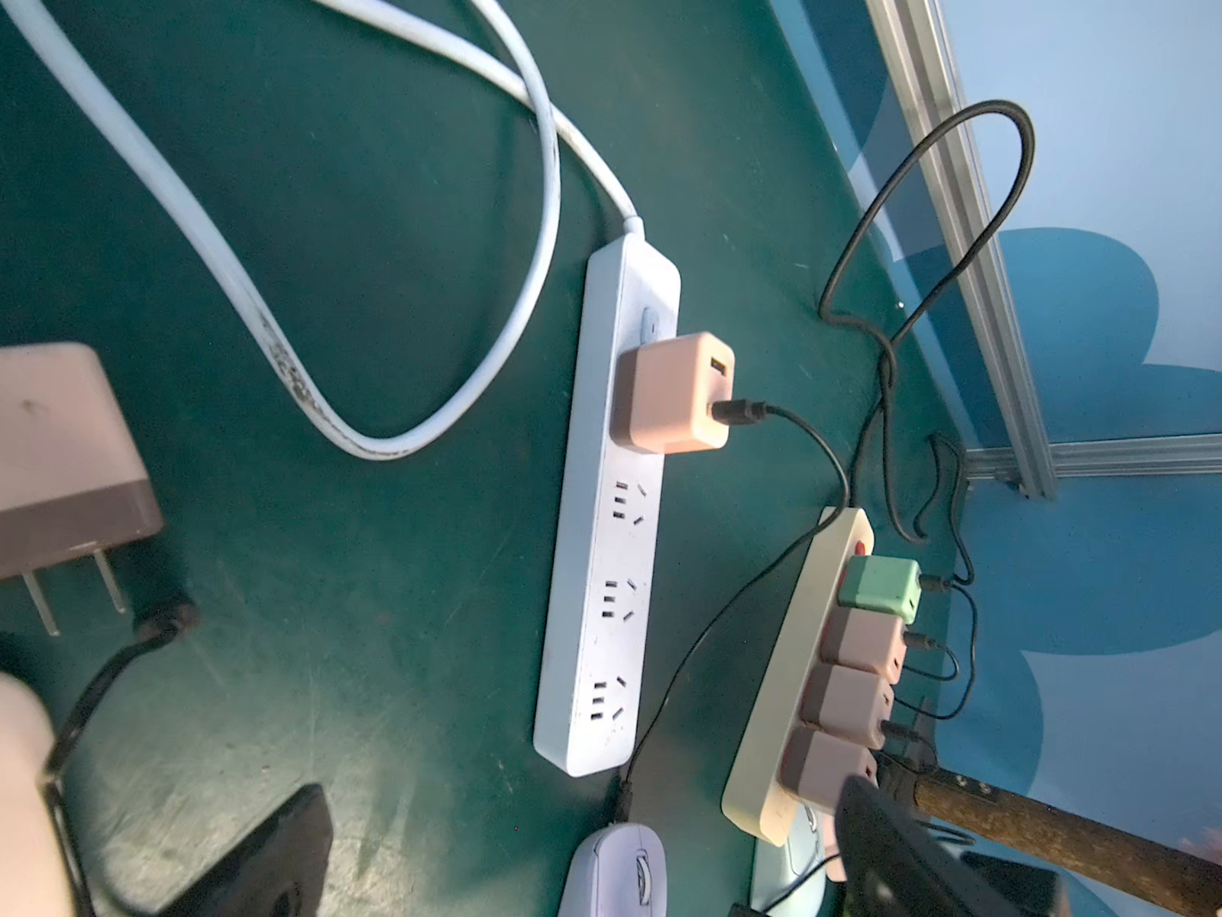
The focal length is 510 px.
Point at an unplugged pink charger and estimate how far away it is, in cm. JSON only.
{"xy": [2, 468], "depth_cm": 10.9}
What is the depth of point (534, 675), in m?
0.23
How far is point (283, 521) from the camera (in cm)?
16.5
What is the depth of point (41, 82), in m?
0.13
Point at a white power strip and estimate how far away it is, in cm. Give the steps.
Position in the image: (604, 594)
Edges: (561, 501), (657, 511)
Size in pixels = sqrt((657 - 561)^2 + (511 - 501)^2) = 97 px
Real size: about 4.6 cm
Distance from the camera = focal length * real size / size in pixels = 510 * 4.6 / 97 = 24.2 cm
